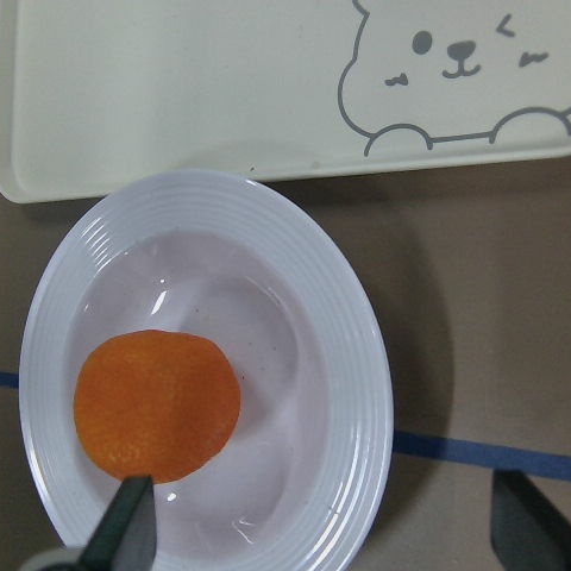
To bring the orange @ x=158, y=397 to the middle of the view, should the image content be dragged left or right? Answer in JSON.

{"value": "right"}

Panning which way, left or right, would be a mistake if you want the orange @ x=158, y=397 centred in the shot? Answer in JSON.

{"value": "right"}

